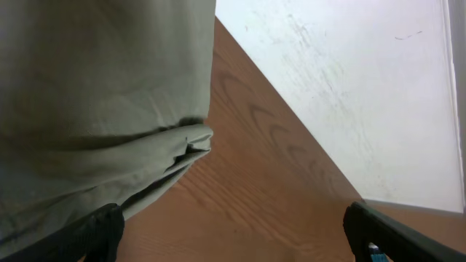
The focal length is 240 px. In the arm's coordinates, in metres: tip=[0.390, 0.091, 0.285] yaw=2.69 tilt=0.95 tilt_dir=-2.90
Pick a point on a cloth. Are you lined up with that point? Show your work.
Cloth: at (105, 59)
Spot straight below the gripper: (105, 182)
Offset right in the image ≈ -0.004 m
Offset up in the image ≈ 0.106 m
Image right, in the arm's axes = (cos(yaw), sin(yaw)) = (cos(2.69), sin(2.69)) = (-0.900, 0.436)
Image up, in the arm's axes = (-sin(yaw), cos(yaw)) = (-0.436, -0.900)
Move = offset right × image right + offset up × image up = -0.004 × (-0.900, 0.436) + 0.106 × (-0.436, -0.900) = (-0.043, -0.097) m
Target = tip + move = (0.390, 0.091) + (-0.043, -0.097) = (0.347, -0.006) m
Length of the move = √((-0.043)² + (-0.097)²) = 0.106 m
Lined up (within 0.02 m)? 0.106 ≥ 0.02, so no
